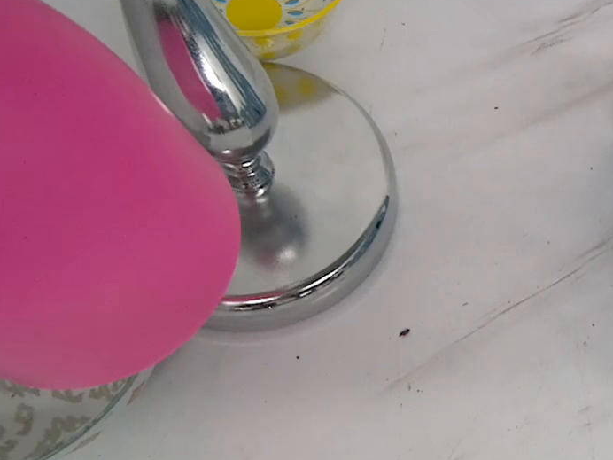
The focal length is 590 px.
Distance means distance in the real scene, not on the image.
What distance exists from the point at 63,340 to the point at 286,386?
14.9 cm

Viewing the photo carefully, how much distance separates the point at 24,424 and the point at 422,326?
170 mm

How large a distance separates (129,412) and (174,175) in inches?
6.65

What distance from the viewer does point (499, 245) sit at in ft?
1.085

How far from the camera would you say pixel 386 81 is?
38.9 centimetres

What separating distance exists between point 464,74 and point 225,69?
180 mm

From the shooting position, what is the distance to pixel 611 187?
0.339 m

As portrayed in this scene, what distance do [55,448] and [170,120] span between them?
144 millimetres

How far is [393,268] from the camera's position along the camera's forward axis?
33.3cm

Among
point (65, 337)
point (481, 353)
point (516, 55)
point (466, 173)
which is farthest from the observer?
point (516, 55)

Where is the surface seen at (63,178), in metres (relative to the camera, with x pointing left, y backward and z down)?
(0.046, -0.156, -0.009)

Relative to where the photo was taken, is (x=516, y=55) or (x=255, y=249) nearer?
(x=255, y=249)

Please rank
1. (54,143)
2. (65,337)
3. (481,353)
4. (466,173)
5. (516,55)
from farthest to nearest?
(516,55), (466,173), (481,353), (65,337), (54,143)

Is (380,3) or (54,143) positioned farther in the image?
(380,3)

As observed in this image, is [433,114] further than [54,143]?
Yes

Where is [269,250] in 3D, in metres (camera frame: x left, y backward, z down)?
(0.014, -0.323, 0.010)

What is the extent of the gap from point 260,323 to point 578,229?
0.182 meters

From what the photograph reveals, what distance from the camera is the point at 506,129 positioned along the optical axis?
366 mm

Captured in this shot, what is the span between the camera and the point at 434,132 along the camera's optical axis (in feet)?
1.211

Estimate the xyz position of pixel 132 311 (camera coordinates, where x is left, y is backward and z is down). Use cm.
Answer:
(4.0, -18.0, 2.0)

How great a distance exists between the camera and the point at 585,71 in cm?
38.1

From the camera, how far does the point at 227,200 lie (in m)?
0.207

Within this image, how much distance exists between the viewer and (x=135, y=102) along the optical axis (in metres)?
0.174
